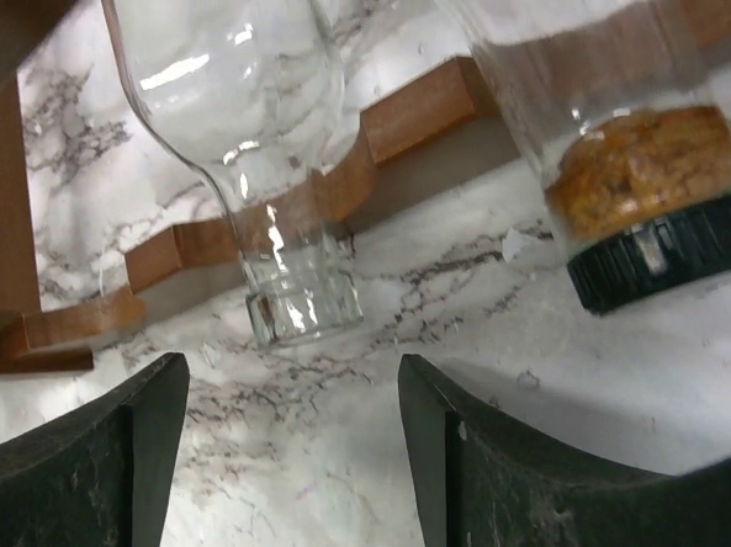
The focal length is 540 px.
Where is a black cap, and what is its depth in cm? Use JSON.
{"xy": [676, 253], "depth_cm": 7.7}
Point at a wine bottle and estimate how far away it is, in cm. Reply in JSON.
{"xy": [289, 247], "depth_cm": 14.2}
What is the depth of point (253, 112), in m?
0.14
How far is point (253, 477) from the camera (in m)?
0.20
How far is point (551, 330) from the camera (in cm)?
14.0
